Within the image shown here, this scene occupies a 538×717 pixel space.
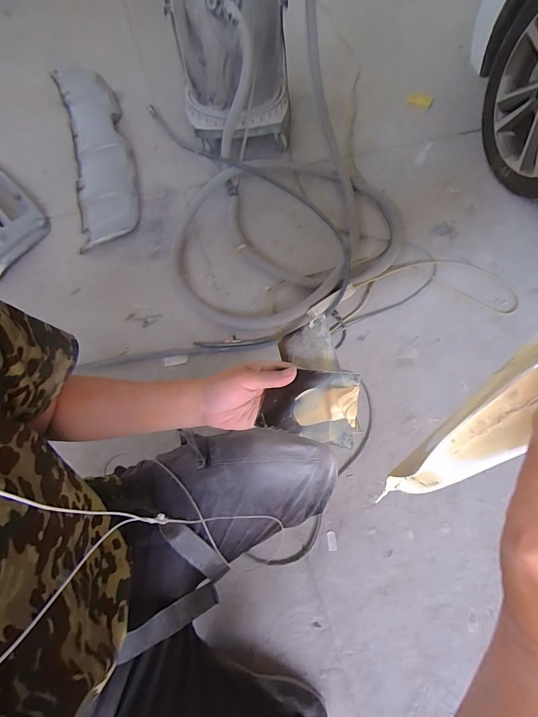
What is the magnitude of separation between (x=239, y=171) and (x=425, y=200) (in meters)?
0.668

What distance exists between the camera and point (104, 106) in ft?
4.661

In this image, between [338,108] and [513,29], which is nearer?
[513,29]

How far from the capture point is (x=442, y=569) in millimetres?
714

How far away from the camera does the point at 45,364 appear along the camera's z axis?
37.1 centimetres

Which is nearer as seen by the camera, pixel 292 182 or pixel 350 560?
pixel 350 560

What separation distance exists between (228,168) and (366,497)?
3.674 feet

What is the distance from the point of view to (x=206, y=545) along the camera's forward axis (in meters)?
0.500

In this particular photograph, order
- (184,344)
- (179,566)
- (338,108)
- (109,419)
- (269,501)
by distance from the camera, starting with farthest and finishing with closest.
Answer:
(338,108) > (184,344) > (269,501) > (179,566) > (109,419)

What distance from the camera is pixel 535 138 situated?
1.056 m

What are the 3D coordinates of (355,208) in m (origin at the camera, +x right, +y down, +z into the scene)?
(0.299, -0.517, 1.146)

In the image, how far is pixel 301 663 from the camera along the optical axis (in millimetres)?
664

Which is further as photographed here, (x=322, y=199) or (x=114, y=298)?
(x=322, y=199)

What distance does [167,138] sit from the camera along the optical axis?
1343 millimetres

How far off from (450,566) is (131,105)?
1984mm

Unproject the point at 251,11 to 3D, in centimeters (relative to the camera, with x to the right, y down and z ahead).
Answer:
(-4.9, -99.3, 96.2)

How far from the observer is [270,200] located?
1155mm

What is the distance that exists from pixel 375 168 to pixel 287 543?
1277 mm

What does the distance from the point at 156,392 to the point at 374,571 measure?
643 millimetres

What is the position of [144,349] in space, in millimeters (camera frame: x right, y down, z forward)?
(-358, -26, 975)

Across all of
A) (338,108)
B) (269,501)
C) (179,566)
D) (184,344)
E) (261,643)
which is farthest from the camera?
(338,108)

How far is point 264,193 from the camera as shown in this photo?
1.159 metres

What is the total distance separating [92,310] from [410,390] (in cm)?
95.4
